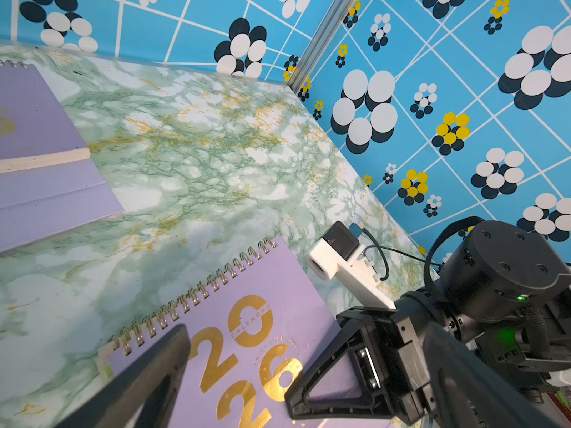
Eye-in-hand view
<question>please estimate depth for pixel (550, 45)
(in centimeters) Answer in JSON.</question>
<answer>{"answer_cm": 43.0}</answer>
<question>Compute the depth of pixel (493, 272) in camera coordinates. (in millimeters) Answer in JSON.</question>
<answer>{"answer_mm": 166}</answer>
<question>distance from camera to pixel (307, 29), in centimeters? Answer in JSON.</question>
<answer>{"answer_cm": 67.0}</answer>
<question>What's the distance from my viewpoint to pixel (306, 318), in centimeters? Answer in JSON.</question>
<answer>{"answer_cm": 21.5}</answer>
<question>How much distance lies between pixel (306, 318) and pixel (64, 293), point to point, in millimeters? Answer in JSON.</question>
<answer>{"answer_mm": 214}</answer>
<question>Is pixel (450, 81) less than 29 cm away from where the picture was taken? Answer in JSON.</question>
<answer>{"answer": false}</answer>
